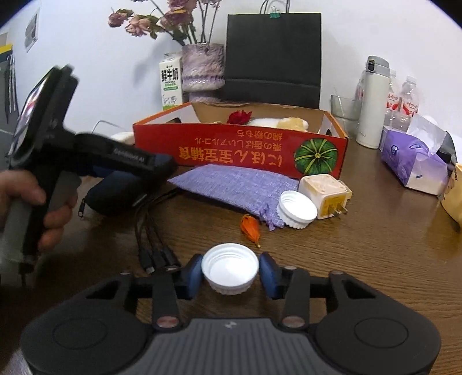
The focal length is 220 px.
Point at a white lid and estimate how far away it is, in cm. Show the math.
Location: (296, 204)
Edge pixels: (281, 193), (313, 219)
Apparent size = √((313 − 281)² + (219 − 193)²) = 41 px
Actual size ≈ 4.0 cm
Depth = focal length × actual size / apparent size = 220 × 4.0 / 41 = 21.5 cm
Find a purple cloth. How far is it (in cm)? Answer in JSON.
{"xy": [254, 190], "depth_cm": 23.7}
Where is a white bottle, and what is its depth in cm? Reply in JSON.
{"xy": [377, 67], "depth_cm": 31.5}
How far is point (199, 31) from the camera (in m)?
0.428
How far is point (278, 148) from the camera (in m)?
0.267
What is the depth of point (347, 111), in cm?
46.3
